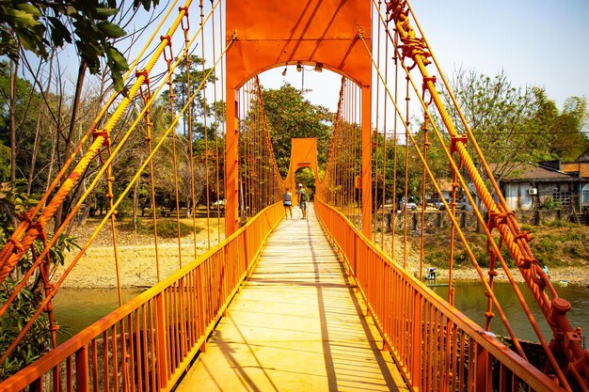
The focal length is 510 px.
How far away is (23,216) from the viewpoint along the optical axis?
2557 millimetres

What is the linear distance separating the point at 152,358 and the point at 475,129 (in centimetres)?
3051

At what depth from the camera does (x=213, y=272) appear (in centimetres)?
560

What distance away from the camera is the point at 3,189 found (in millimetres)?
4043

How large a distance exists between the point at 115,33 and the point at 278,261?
911 cm

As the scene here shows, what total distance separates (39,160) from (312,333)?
13.1 meters

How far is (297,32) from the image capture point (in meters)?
8.55

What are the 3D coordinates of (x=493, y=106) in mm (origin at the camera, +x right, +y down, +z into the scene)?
(12007, -5393, 30766)

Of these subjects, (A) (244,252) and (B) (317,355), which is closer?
(B) (317,355)

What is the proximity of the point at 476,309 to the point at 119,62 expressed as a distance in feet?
74.2

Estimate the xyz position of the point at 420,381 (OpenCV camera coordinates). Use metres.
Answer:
(0.88, 1.30, 3.58)

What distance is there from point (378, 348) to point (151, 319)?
2.44m

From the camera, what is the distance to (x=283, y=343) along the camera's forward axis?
5.20m

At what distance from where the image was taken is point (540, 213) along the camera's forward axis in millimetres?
38156

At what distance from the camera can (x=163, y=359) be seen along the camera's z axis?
143 inches

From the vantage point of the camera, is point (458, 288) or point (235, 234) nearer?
point (235, 234)

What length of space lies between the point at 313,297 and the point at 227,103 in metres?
3.55

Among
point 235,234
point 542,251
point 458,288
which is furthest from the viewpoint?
point 542,251

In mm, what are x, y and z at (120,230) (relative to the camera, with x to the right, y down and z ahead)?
(-10990, 2204, 32281)

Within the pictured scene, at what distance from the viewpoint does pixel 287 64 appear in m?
8.63

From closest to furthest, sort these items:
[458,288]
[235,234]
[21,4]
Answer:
[21,4] < [235,234] < [458,288]

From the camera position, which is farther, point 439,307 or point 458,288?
point 458,288

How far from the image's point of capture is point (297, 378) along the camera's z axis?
4203 mm
